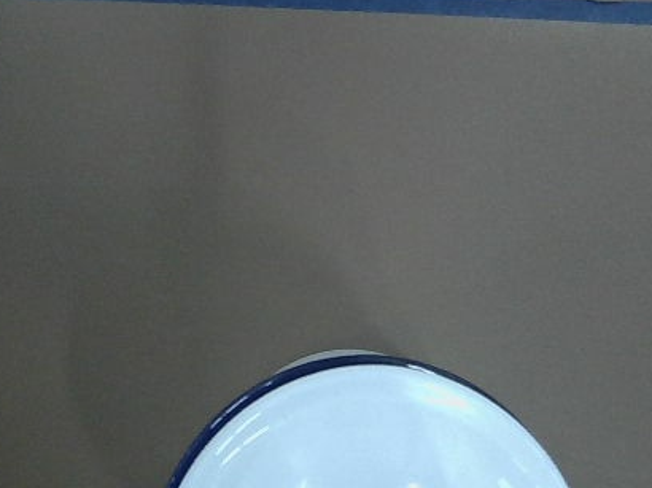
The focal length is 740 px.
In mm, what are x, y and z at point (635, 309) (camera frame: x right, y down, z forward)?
(123, 26, 293)

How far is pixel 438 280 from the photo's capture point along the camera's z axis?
0.294m

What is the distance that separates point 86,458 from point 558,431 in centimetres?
18.5

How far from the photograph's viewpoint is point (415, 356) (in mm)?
292

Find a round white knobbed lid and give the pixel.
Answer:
[372,487]

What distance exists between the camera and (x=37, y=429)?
290mm

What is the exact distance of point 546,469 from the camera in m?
0.190

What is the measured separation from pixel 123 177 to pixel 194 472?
5.73 inches

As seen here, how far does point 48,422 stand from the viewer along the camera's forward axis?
0.290 meters

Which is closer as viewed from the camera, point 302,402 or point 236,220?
point 302,402

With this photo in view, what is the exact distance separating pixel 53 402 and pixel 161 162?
0.103 m

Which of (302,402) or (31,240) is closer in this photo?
(302,402)

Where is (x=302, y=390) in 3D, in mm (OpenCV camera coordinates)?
(-6, 37, 187)

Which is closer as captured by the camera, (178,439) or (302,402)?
(302,402)

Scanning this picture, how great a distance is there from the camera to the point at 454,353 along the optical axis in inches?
11.50

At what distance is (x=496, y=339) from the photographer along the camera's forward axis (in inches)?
11.52

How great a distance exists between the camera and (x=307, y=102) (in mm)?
297

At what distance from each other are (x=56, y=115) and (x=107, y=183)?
3.4cm
